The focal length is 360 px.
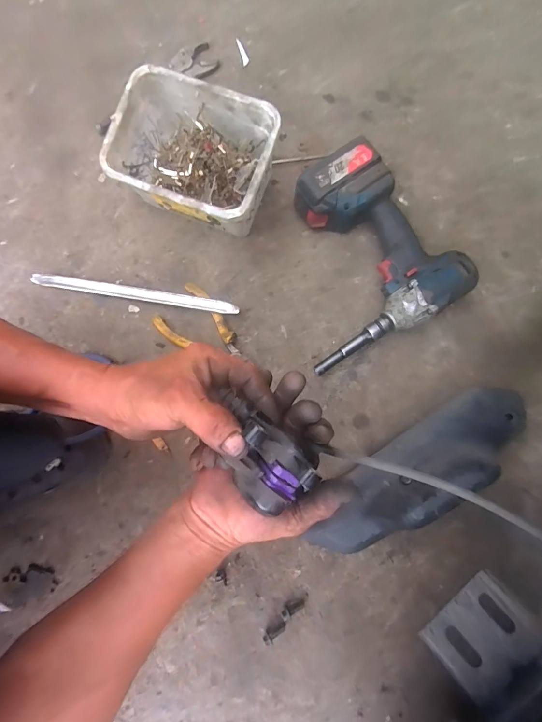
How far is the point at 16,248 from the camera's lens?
0.522 m

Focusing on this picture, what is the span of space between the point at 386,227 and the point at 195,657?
57.5cm

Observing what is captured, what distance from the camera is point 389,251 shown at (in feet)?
1.550

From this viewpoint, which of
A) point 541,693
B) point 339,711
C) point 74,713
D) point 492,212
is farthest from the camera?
point 492,212

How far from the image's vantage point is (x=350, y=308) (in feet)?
1.668

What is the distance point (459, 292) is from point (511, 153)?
11.53 inches

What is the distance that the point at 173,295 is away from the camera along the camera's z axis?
0.491 meters

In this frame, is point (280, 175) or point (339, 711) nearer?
point (339, 711)

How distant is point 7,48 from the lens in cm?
61.9

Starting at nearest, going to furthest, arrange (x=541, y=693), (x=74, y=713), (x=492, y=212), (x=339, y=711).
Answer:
(x=74, y=713) < (x=541, y=693) < (x=339, y=711) < (x=492, y=212)

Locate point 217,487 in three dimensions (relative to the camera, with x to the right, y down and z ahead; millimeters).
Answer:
(-43, 103, 295)

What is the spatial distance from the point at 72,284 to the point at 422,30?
2.271 ft

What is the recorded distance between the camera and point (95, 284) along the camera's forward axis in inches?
19.66

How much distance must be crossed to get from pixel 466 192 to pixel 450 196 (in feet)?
0.087

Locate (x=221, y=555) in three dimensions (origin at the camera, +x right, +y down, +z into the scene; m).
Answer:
(-0.040, 0.157, 0.293)

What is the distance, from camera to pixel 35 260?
518 millimetres

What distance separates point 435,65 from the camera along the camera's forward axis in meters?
0.595

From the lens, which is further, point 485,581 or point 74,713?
point 485,581

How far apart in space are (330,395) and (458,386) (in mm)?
169

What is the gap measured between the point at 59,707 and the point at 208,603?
0.765 ft

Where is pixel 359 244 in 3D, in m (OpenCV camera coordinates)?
(0.127, -0.168, 0.526)

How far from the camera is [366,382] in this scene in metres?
0.491

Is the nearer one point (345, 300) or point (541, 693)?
point (541, 693)
